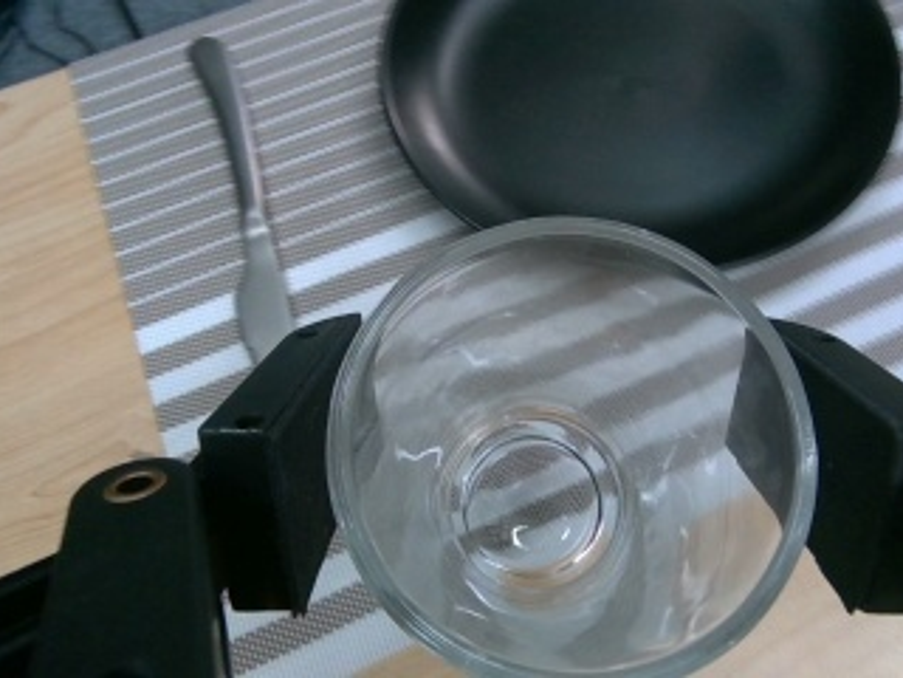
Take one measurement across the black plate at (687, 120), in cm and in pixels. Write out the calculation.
Real size ≈ 19.5 cm
Opposite edges: (396, 131), (893, 131)
Size in the image = 893 - 396 = 497 px
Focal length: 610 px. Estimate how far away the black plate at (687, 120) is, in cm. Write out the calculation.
Distance = focal length × real size / size in the image = 610 × 19.5 / 497 = 23.9 cm
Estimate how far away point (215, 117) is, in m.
0.276
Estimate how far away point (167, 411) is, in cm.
23.1
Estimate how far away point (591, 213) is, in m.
0.245
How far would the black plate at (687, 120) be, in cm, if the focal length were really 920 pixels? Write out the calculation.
Distance = focal length × real size / size in the image = 920 × 19.5 / 497 = 36.1 cm
